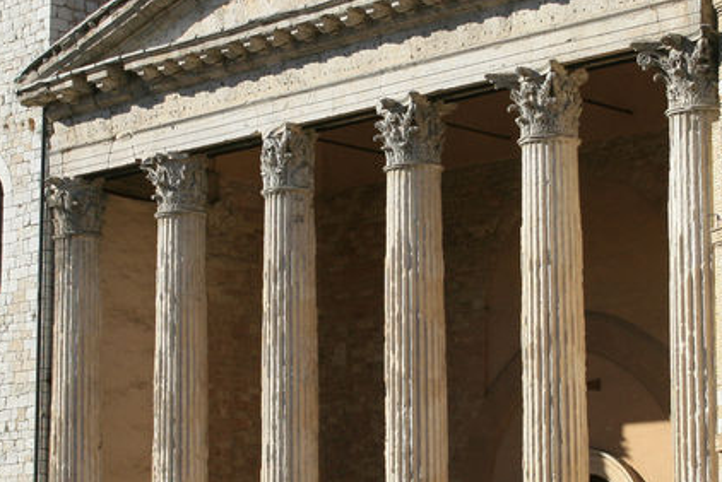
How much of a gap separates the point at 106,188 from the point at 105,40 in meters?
2.37

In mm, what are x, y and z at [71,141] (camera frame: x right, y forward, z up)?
(-4316, 30812, 1487)

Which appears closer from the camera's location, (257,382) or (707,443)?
(707,443)

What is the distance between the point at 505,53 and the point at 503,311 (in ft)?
22.3

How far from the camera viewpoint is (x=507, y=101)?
27.9 m

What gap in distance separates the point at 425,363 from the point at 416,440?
0.96 metres

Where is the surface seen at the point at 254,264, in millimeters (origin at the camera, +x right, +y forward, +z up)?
(-1695, 32671, -369)

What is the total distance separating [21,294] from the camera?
30953mm

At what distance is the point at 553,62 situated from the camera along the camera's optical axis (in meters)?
24.7

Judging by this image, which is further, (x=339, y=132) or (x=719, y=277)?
(x=339, y=132)

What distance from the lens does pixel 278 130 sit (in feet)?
91.1

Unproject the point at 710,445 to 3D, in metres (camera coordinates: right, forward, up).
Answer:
(3.89, 22.65, -2.27)

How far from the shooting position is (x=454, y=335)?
3171 cm

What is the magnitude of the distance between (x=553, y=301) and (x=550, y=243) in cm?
71

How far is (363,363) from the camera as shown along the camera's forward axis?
1298 inches

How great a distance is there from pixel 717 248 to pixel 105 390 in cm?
1083

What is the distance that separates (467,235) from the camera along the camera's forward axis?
104ft

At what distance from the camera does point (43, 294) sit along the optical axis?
30659 mm

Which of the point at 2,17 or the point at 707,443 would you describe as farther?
the point at 2,17

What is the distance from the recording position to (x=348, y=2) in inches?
1049

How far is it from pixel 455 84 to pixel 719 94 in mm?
3739
